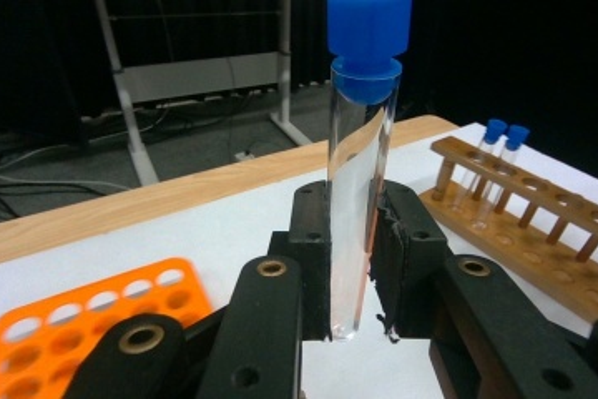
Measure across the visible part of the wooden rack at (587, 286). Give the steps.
Actual span ≈ 9.1 cm
Opposite edges: (527, 280), (569, 191)
Apparent span = √((569 − 527)² + (280 − 191)²) = 98 px
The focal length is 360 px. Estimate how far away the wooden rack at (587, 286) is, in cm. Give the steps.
Depth = focal length × actual span / apparent span = 360 × 9.1 / 98 = 33.4 cm
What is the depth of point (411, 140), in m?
0.617
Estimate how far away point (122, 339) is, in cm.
5.6
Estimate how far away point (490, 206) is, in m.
0.413
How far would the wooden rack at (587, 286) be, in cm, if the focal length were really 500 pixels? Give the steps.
Depth = focal length × actual span / apparent span = 500 × 9.1 / 98 = 46.4 cm
